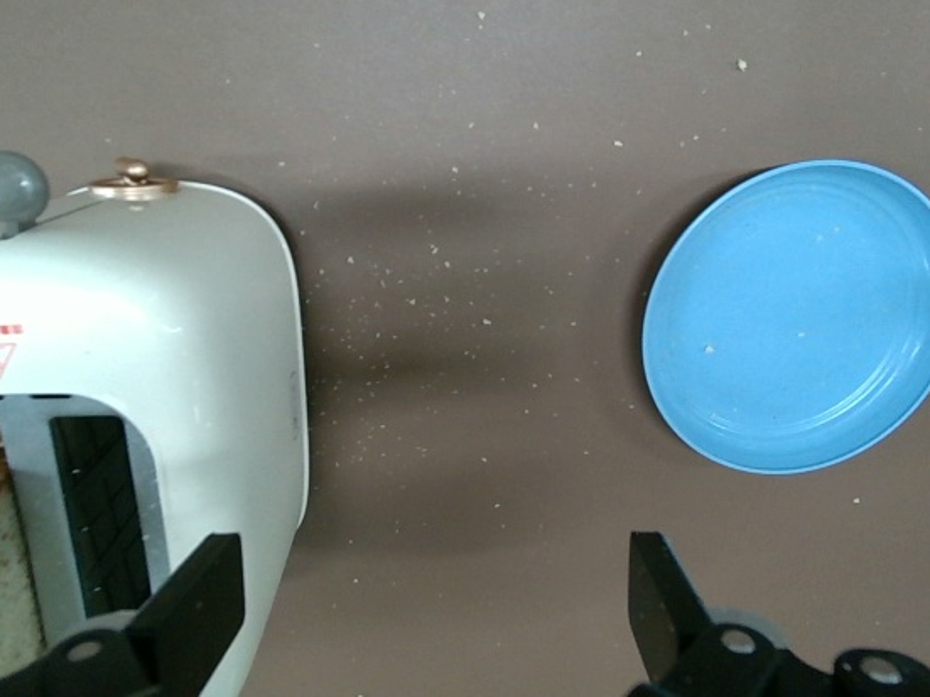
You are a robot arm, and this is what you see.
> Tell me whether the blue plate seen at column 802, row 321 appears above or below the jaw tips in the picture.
In the picture, the blue plate seen at column 802, row 321 is above the jaw tips.
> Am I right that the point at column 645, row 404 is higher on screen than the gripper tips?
Yes.
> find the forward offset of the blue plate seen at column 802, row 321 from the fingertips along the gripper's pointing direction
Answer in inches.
Moving straight along its axis, the tool tip reaches the level of the blue plate seen at column 802, row 321 after 9.6 inches.
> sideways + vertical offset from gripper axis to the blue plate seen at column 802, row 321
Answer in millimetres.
Aligning the claw with the blue plate seen at column 802, row 321 in the gripper's frame takes 211 millimetres right and 27 millimetres up.
